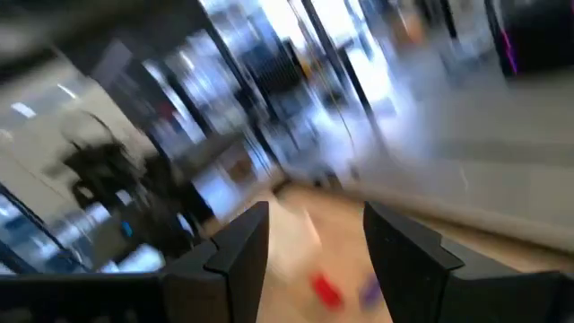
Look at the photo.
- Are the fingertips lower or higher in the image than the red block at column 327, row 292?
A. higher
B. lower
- A
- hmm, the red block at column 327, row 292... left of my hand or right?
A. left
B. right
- B
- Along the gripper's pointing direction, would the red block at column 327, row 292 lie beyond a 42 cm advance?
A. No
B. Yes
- A
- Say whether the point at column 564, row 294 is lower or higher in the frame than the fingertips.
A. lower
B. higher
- A
